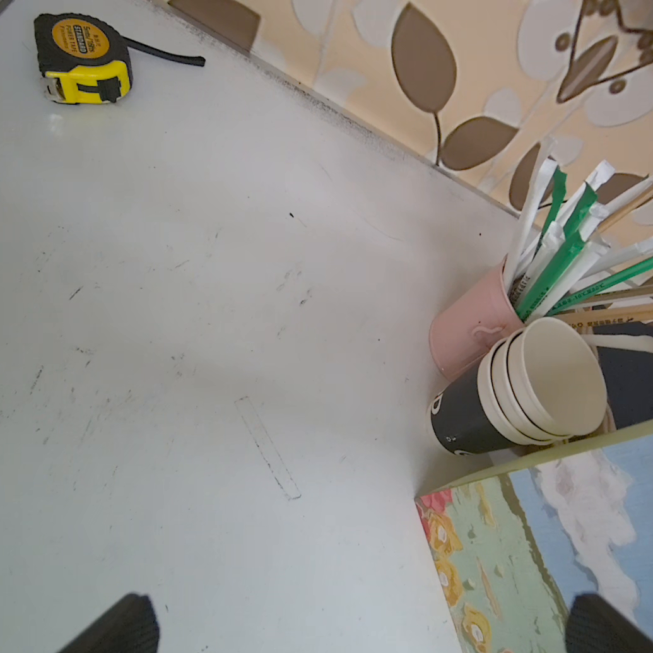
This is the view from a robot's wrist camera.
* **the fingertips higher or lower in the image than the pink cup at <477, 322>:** lower
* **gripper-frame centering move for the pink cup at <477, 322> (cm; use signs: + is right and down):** (10.6, 4.7)
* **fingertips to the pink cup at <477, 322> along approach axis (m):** 0.311
